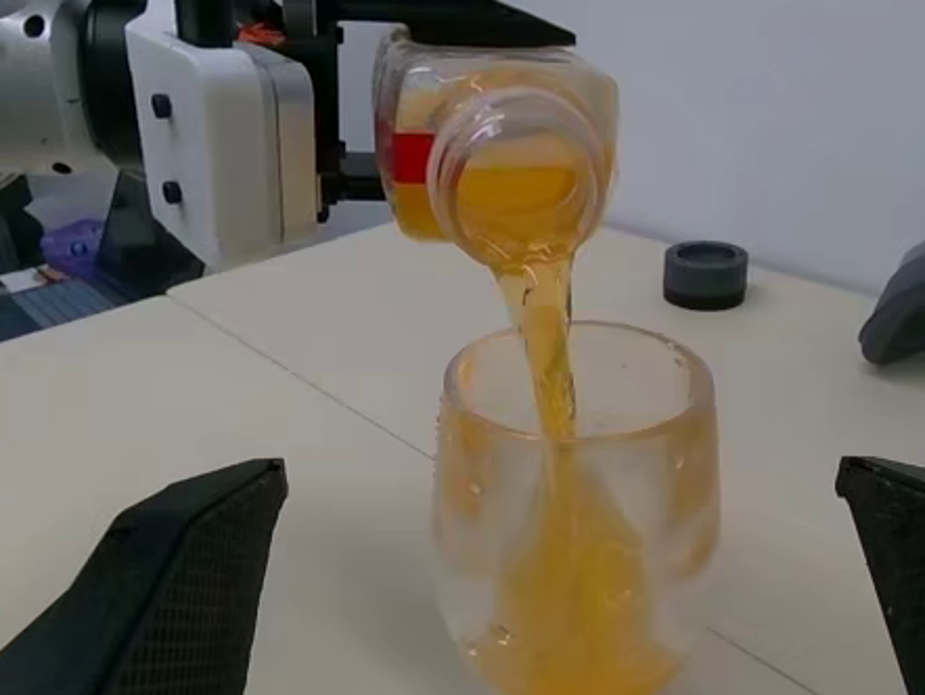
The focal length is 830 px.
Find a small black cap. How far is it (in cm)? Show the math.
Pixel: (708, 275)
Opposite edges: (662, 276), (746, 276)
Span in pixels = 746 - 662 = 84 px
Real span ~ 6.3 cm
Distance = focal length * real span / span in pixels = 830 * 6.3 / 84 = 62.2 cm
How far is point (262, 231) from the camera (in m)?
0.207
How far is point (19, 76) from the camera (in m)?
0.226
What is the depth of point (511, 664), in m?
0.196
